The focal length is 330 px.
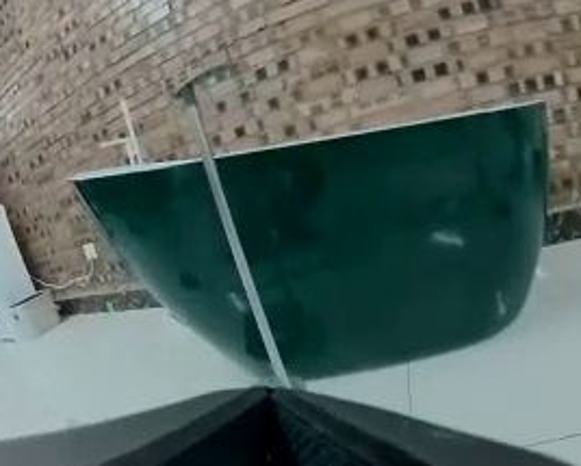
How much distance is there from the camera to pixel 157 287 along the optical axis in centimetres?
75.2

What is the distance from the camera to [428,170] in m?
0.560

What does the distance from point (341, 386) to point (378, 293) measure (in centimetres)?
25.1

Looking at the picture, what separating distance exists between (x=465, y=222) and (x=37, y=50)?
2.133 meters

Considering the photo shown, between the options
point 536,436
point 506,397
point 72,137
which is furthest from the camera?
point 72,137

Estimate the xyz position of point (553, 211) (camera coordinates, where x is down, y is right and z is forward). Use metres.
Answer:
(-0.075, 0.937, 0.997)

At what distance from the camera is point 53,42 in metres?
1.340

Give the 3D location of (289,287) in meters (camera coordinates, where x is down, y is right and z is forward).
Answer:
(0.110, -0.002, 0.661)

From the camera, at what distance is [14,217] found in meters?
1.827

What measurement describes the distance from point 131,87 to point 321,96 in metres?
0.859

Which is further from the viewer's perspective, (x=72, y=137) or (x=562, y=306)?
(x=72, y=137)

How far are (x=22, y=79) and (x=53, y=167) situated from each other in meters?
0.586

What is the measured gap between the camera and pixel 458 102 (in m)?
1.001

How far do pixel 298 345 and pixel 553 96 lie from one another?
114.2 cm

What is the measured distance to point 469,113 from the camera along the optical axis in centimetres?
52.2

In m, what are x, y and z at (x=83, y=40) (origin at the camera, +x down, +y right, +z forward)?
(-0.947, -1.001, 1.289)

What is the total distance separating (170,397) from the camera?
84.8cm

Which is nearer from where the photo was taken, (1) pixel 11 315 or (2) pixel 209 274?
(2) pixel 209 274

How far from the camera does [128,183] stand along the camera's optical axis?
615 mm

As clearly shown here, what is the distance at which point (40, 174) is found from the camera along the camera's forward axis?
1.626 metres

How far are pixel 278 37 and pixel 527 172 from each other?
933 millimetres

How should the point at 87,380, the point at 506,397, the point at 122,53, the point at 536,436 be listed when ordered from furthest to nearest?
1. the point at 122,53
2. the point at 87,380
3. the point at 506,397
4. the point at 536,436

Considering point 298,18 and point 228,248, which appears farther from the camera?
point 298,18
